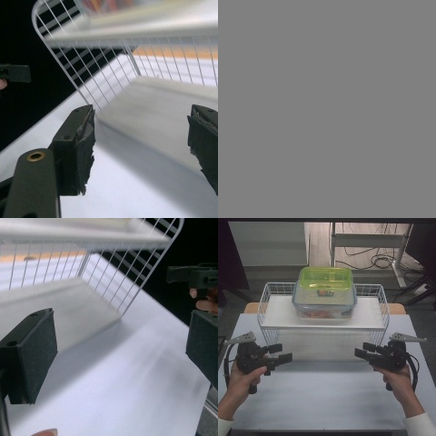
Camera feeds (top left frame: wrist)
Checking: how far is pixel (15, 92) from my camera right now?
1099 mm.
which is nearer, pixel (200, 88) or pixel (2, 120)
Pixel (200, 88).
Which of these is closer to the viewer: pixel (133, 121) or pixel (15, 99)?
Pixel (133, 121).
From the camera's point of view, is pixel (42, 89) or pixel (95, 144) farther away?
Pixel (42, 89).
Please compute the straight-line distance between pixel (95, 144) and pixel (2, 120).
901 mm.
